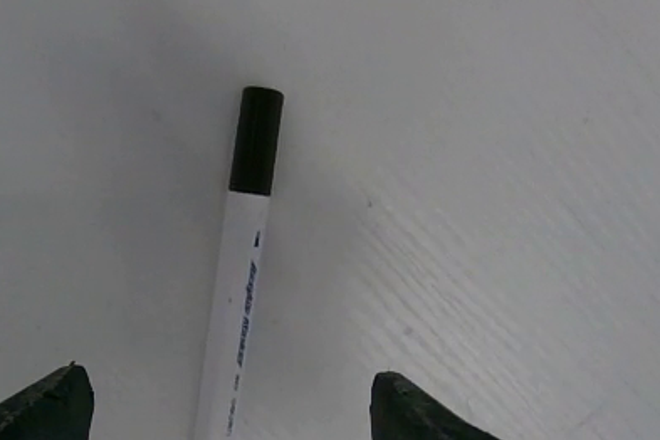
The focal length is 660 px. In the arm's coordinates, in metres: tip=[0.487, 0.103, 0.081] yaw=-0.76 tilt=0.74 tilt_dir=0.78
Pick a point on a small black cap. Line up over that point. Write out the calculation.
Small black cap: pixel (261, 103)
Where the gripper would land: (231, 338)
Gap right in the picture ≈ 0.010 m
Gap up in the picture ≈ 0.070 m
Picture right, in the arm's axes = (cos(yaw), sin(yaw)) = (cos(-0.76), sin(-0.76)) = (0.725, -0.689)
Picture up, in the arm's axes = (-sin(yaw), cos(yaw)) = (0.689, 0.725)
Move = gap right × picture right + gap up × picture up = 0.010 × (0.725, -0.689) + 0.070 × (0.689, 0.725) = (0.055, 0.044) m
Target = tip + move = (0.487, 0.103) + (0.055, 0.044) = (0.542, 0.147) m
Length of the move = √(0.055² + 0.044²) = 0.070 m
Lined up before moving (within 0.02 m)? 0.070 ≥ 0.02, so no
